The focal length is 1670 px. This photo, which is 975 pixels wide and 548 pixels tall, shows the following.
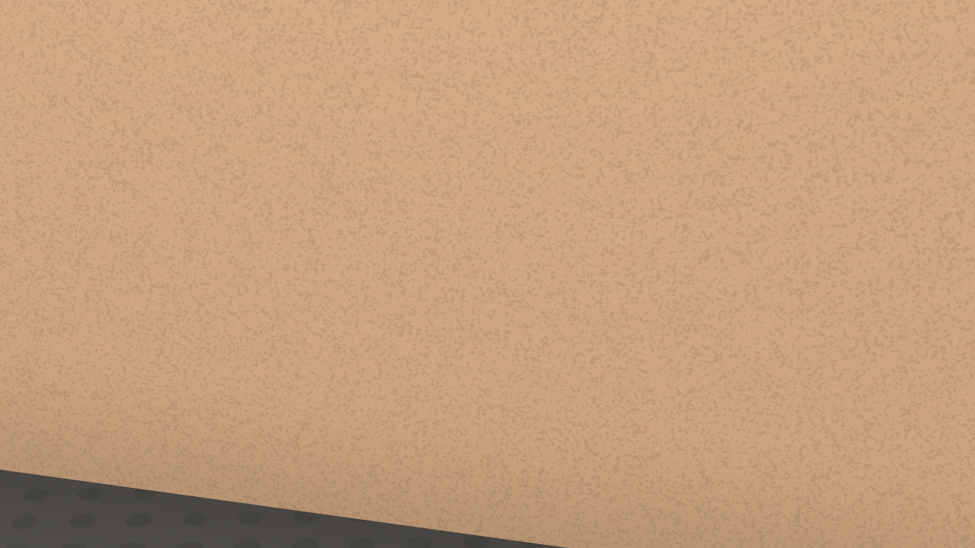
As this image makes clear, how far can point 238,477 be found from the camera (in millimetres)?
452

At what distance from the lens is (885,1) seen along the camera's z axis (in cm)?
36.7

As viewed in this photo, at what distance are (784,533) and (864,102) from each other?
0.113 m

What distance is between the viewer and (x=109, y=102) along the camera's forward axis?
1.380 feet

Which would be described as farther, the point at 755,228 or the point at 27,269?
the point at 27,269

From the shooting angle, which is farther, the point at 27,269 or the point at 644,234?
the point at 27,269

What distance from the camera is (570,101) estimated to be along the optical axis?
1.287ft

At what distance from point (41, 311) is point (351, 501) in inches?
3.85

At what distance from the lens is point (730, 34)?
37.8 cm

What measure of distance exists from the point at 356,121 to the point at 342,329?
0.056 meters

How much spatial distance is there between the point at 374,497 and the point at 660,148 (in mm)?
126

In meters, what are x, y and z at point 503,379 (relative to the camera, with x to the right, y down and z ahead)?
(0.004, 0.027, 0.423)

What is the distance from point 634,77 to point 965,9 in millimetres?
75

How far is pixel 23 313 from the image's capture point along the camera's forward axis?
1.474ft

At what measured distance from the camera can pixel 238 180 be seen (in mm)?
420

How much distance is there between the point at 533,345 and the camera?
417mm

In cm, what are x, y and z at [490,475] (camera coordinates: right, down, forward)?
(0.1, 5.2, 43.3)

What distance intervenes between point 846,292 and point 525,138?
0.084 meters

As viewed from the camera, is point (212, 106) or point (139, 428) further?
point (139, 428)

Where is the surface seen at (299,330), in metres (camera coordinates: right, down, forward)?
(-0.049, 0.015, 0.431)

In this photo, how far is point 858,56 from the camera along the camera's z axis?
0.373 m
